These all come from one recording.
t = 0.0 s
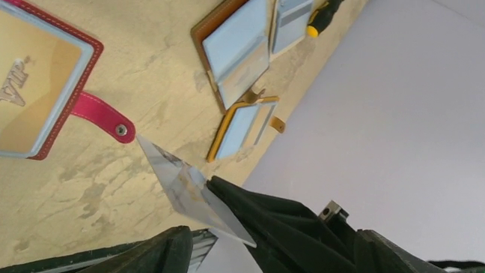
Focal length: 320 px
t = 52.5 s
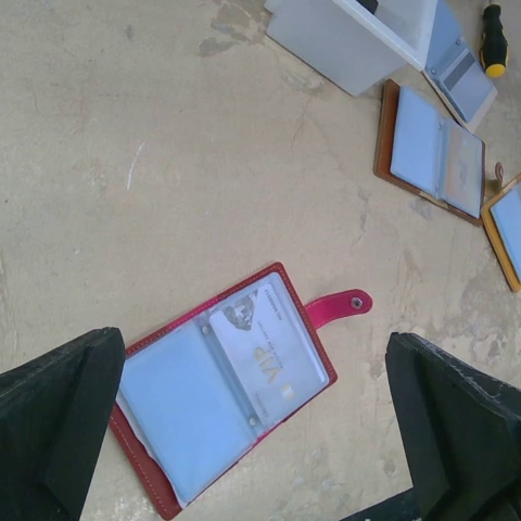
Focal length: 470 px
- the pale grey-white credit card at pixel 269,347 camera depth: 33 centimeters
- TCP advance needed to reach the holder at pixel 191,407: 5 centimeters
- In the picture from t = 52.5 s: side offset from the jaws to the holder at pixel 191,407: 5 centimeters left
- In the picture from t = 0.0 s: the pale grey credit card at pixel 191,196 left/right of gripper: Left
